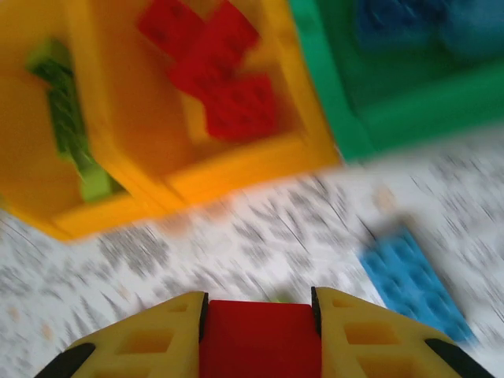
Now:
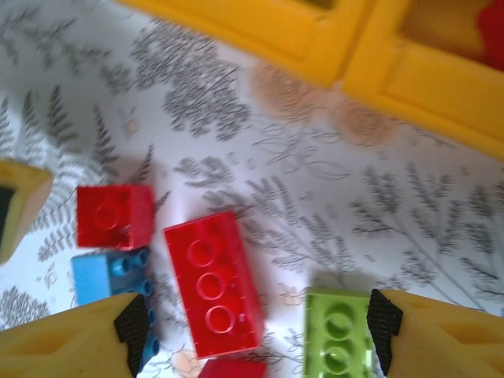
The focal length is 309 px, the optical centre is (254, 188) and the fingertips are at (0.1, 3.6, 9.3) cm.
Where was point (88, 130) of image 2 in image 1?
[106, 308]
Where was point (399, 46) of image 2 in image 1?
[165, 186]
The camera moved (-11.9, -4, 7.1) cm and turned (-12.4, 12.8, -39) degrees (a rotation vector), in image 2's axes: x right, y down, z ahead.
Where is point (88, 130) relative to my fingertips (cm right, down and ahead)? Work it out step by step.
Match in image 1: (106, 308)
Lens distortion: small
Without the rotation = (106, 308) rotated by (12.4, -12.8, 39) degrees = (-10, 95)
Parallax in x = -10 - 88 = -98 px
Pixels from centre = -10 - 254 = -264 px
Depth = (focal length * move right - pixels from centre * move ahead) / parallax = (309 * (-11.9) - (-264) * 7.1) / (-98) = (-3677.1 - (-1874.4)) / (-98) = -1802.7 / (-98) = 18.4 cm
Right of the camera = (x - centre x) * depth / focal length = (88 - 254) * 18.4 / 309 = -9.9 cm
Down from the camera = (y - centre y) * depth / focal length = (130 - 188) * 18.4 / 309 = -3.5 cm
Offset = (right, down, depth) - fingertips = (-9.9, -3.5, 18.4) - (0.1, 3.6, 9.3) = (-10.0, -7.1, 9.1) cm
Would the fingertips close on that exact spot? no
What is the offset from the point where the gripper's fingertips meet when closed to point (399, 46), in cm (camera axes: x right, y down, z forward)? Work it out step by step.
Match in image 1: (165, 186)
Lens distortion: small
Without the rotation = (165, 186) rotated by (12.4, -12.8, 39) degrees = (132, 30)
Parallax in x = 132 - 399 = -267 px
Pixels from centre = 132 - 254 = -122 px
Depth = (focal length * move right - pixels from centre * move ahead) / parallax = (309 * (-11.9) - (-122) * 7.1) / (-267) = (-3677.1 - (-866.2)) / (-267) = -2810.9 / (-267) = 10.5 cm
Right of the camera = (x - centre x) * depth / focal length = (399 - 254) * 10.5 / 309 = 4.9 cm
Down from the camera = (y - centre y) * depth / focal length = (46 - 188) * 10.5 / 309 = -4.8 cm
Offset = (right, down, depth) - fingertips = (4.9, -4.8, 10.5) - (0.1, 3.6, 9.3) = (4.8, -8.4, 1.2) cm
Would the fingertips close on that exact spot? no
